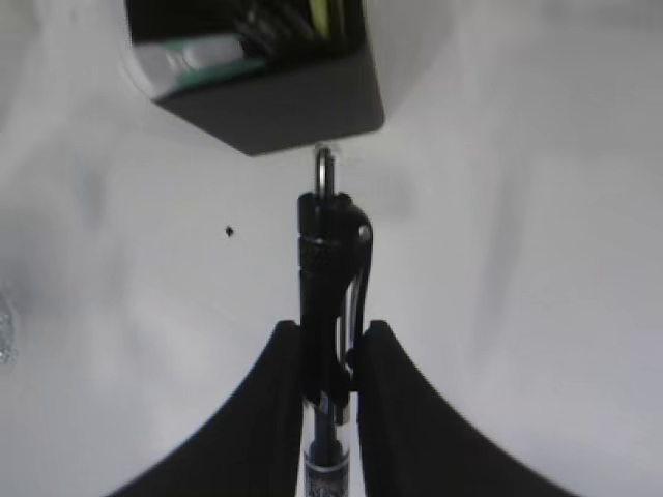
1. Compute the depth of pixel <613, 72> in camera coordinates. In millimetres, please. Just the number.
237
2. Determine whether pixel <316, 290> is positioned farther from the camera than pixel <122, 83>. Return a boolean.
false
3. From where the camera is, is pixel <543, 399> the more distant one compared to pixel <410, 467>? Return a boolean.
true
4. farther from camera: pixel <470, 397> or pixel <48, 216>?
pixel <48, 216>
